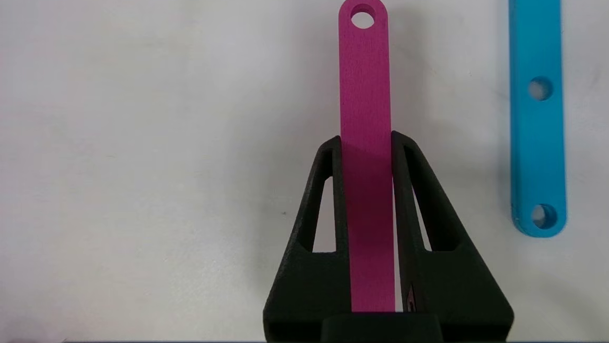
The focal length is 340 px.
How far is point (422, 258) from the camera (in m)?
0.081
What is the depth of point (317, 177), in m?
0.110
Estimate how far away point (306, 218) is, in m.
0.096
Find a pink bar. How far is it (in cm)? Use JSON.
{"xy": [366, 72], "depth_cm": 12.3}
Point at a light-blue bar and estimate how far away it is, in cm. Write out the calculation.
Position in the image: (537, 104)
Opposite edges: (510, 103), (563, 101)
Size in pixels = sqrt((563 - 510)**2 + (103 - 101)**2) = 53 px
True size ~ 2.0 cm
Depth = focal length * true size / size in pixels = 340 * 2.0 / 53 = 12.8 cm
